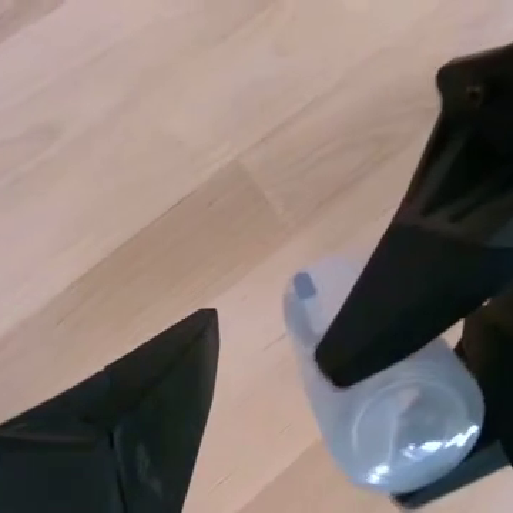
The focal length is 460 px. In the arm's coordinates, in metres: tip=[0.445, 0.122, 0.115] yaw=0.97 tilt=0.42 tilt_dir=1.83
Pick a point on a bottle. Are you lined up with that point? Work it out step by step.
Bottle: at (402, 421)
Spot straight below the gripper: (344, 333)
Offset right in the image: about 0.003 m
Offset up in the image: about -0.013 m
Image right, in the arm's axes = (cos(yaw), sin(yaw)) = (cos(0.97), sin(0.97)) = (0.565, 0.825)
Image up, in the arm's axes = (-sin(yaw), cos(yaw)) = (-0.825, 0.565)
Move = offset right * image right + offset up * image up = 0.003 * (0.565, 0.825) + (-0.013) * (-0.825, 0.565) = (0.012, -0.005) m
Goal = tip + move = (0.445, 0.122) + (0.012, -0.005) = (0.457, 0.117) m
Distance to move = sqrt(0.012^2 + (-0.005)^2) = 0.013 m
Lined up (within 0.02 m)? 0.013 < 0.02, so yes
